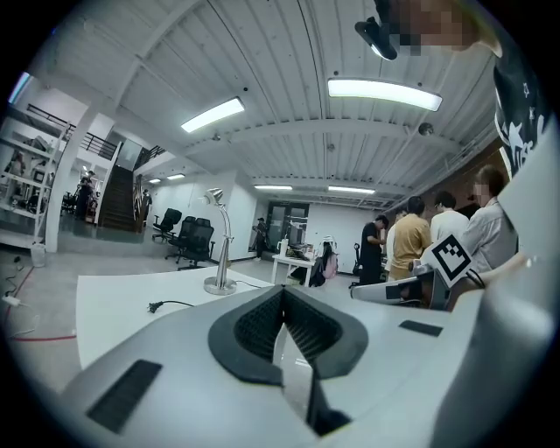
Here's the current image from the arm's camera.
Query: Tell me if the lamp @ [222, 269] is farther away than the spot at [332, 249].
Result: no
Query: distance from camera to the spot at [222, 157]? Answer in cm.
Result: 323.0 centimeters
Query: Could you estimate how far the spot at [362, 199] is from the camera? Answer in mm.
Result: 4038 millimeters
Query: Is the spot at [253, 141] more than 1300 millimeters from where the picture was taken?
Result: yes
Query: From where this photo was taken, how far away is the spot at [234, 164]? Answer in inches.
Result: 139.2 inches
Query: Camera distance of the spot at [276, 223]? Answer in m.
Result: 5.365 meters
